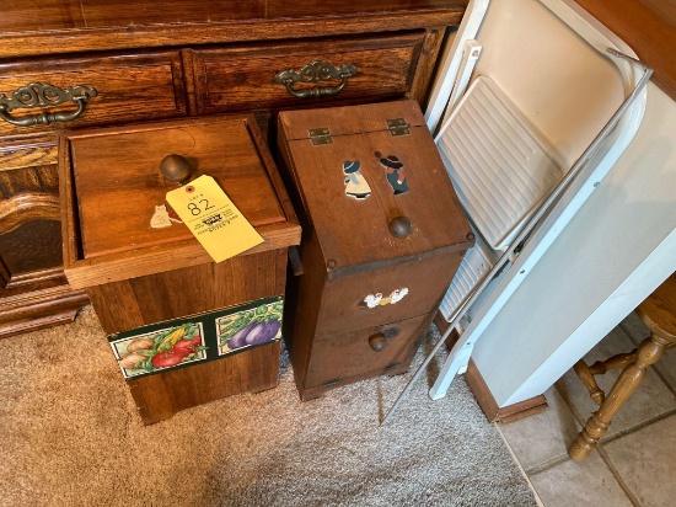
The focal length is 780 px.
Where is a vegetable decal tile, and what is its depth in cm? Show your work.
Location: (197, 337)
Edge pixels: (116, 358), (280, 316)
Size in pixels = sqrt((280 - 116)^2 + (358 - 316)^2) = 169 px
Real size: about 29.3 cm
Depth = focal length * real size / size in pixels = 780 * 29.3 / 169 = 135.2 cm
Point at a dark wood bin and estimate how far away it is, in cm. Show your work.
Location: (366, 239)
Edge pixels: (357, 379), (376, 103)
Size in pixels = sqrt((376 - 357)^2 + (379 - 103)^2) = 277 px
Real size: about 47.1 cm
Depth = focal length * real size / size in pixels = 780 * 47.1 / 277 = 132.6 cm
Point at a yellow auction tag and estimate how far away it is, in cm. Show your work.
Location: (213, 218)
Edge pixels: (181, 187), (245, 250)
Size in pixels = sqrt((245 - 181)^2 + (250 - 187)^2) = 90 px
Real size: about 13.5 cm
Depth = focal length * real size / size in pixels = 780 * 13.5 / 90 = 117.0 cm
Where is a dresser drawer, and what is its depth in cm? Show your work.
Location: (306, 65)
Edge pixels: (188, 85), (417, 60)
Size in pixels = sqrt((417 - 188)^2 + (85 - 60)^2) = 230 px
Real size: about 40.4 cm
Depth = focal length * real size / size in pixels = 780 * 40.4 / 230 = 137.0 cm
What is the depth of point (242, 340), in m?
1.40
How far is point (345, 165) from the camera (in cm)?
130.9
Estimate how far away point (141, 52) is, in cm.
124.2
